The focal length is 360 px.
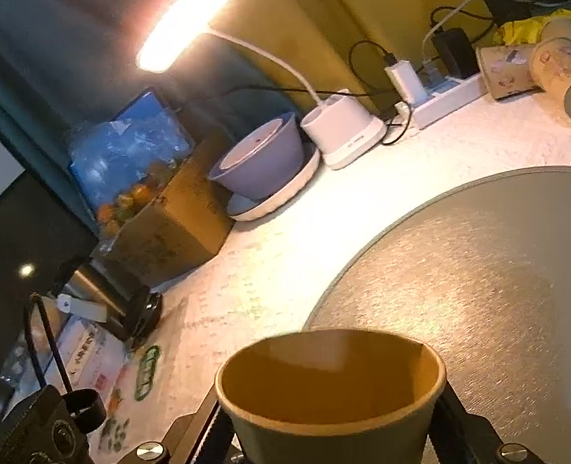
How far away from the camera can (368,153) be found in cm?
47.6

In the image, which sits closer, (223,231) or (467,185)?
(467,185)

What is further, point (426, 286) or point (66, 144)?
point (66, 144)

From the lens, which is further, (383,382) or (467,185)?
(467,185)

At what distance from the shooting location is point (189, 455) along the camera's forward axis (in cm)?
7.2

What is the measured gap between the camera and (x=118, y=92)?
2.023 ft

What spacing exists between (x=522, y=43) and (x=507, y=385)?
16.44 inches

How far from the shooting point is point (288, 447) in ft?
0.229

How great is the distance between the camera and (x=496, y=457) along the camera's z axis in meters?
0.059

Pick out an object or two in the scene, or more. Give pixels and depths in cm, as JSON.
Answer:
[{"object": "brown paper cup", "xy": [334, 441], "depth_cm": 6.6}, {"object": "box", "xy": [161, 233], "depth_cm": 53.2}, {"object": "purple bowl", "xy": [265, 158], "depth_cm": 49.2}, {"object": "power strip", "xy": [444, 97], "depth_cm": 40.9}, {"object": "lit desk lamp", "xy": [187, 19], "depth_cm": 34.7}]

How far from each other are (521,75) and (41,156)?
81.8 cm

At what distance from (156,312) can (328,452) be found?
0.499 m

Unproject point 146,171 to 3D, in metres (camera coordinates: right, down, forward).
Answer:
(-0.238, -0.108, 0.574)

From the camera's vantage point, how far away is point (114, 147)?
584 millimetres

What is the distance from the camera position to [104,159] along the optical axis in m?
0.585

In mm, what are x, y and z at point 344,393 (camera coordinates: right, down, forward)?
(22, 61, 123)

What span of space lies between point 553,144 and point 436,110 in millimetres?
191

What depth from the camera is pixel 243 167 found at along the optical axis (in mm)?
491
